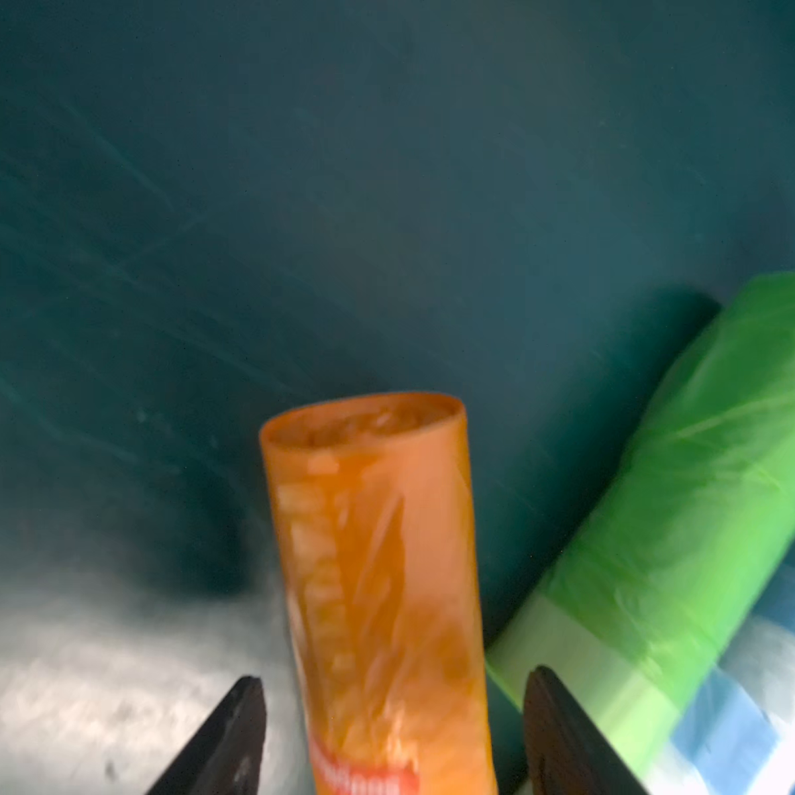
1. If we only count the gripper's forward direction, how far is the green roll @ column 725, row 481 from the fingertips? Answer in cm.
around 3.2 cm
2. how far left right up down to get on the orange roll @ column 381, row 584
Answer in cm.
0.2 cm to the left and 3.4 cm up
3. Relative to the gripper, how far over to the left or right is the green roll @ column 725, row 481? Answer in cm.
8.5 cm to the right
4. In the camera on the hand, the green roll @ column 725, row 481 is how much up or down from the gripper center line? Answer in cm.
2.5 cm up
